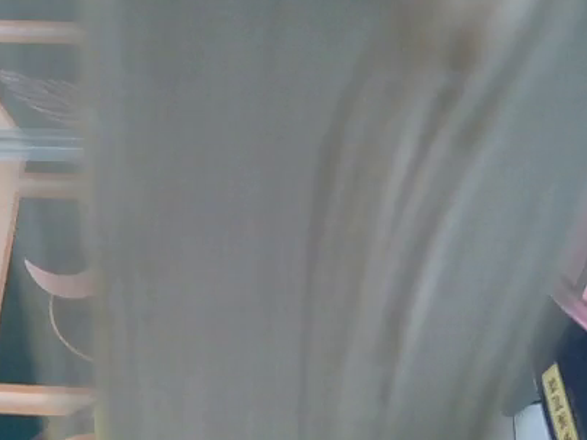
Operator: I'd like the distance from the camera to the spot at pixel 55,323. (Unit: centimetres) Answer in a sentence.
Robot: From the viewpoint of this photo, the spot at pixel 55,323 is 85.8 cm away.
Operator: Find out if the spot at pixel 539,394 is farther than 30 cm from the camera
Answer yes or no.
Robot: Yes
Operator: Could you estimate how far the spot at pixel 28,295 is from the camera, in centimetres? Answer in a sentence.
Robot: In camera coordinates, the spot at pixel 28,295 has a depth of 87.3 cm.
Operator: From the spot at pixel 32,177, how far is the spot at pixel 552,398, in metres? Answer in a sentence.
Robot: In the real scene, the spot at pixel 32,177 and the spot at pixel 552,398 are separated by 0.837 m, point to point.
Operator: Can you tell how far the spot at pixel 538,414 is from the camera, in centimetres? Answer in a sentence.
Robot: The spot at pixel 538,414 sits 62.8 cm from the camera.
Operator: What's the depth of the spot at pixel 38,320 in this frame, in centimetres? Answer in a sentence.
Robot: The spot at pixel 38,320 lies at roughly 85.8 cm from the camera.
